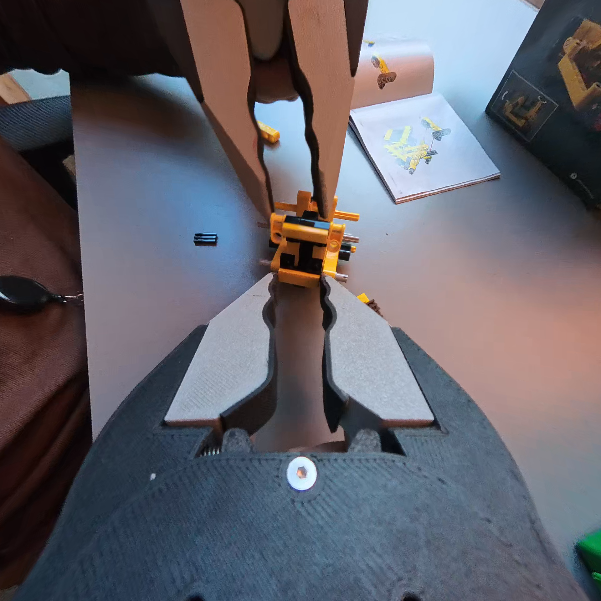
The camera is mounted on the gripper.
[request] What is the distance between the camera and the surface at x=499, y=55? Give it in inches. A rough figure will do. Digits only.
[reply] 12
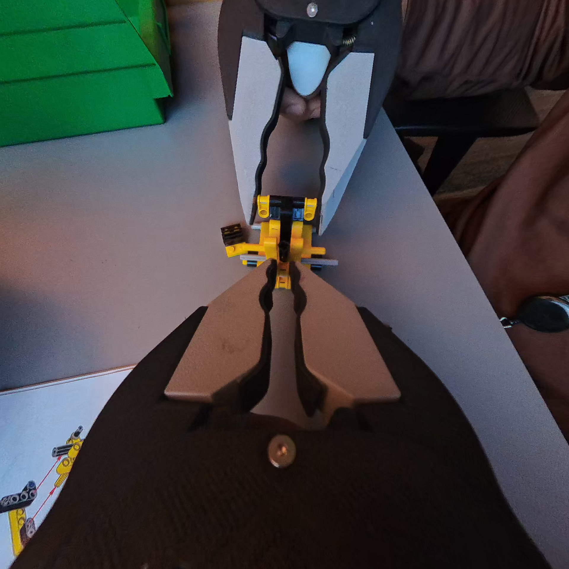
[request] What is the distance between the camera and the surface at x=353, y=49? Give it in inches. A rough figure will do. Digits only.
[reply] 5
